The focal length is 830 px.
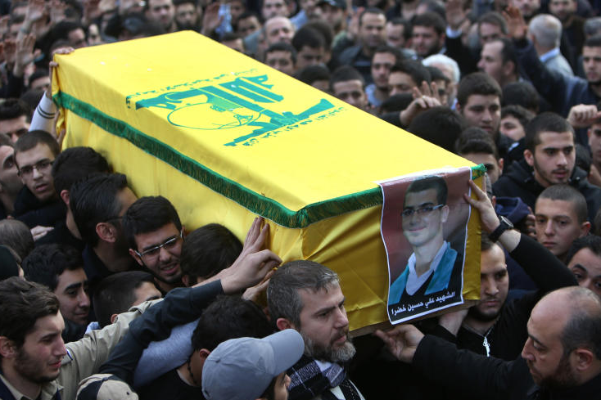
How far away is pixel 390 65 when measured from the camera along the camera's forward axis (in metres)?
7.49

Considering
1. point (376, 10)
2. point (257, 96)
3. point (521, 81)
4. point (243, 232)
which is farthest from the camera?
point (376, 10)

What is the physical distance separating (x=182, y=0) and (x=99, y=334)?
752cm

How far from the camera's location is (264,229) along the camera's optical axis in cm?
327

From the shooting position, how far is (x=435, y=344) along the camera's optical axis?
3.26 m

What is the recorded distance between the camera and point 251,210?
3.37 metres

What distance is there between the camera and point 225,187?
3.50 m

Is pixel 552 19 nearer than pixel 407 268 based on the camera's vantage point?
No

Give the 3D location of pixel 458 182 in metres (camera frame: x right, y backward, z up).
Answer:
(0.64, -3.35, 0.07)

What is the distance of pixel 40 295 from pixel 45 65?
20.4ft

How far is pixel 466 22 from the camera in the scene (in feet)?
31.2

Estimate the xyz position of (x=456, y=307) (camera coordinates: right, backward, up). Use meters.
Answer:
(0.66, -3.51, -0.46)

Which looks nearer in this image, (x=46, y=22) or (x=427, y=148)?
(x=427, y=148)

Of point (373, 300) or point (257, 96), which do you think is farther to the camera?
point (257, 96)

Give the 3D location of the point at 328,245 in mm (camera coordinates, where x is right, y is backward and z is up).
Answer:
(107, -3139, -174)

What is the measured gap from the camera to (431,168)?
337 centimetres

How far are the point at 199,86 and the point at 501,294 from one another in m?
1.82

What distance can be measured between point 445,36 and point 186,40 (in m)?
4.99

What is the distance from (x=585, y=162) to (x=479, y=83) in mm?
1046

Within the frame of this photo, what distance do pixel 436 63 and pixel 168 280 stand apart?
14.6 feet

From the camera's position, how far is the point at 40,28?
9013 millimetres

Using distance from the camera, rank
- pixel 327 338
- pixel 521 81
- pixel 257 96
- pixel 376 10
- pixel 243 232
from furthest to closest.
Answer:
pixel 376 10 > pixel 521 81 > pixel 257 96 > pixel 243 232 > pixel 327 338

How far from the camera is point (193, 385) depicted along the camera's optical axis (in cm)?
306
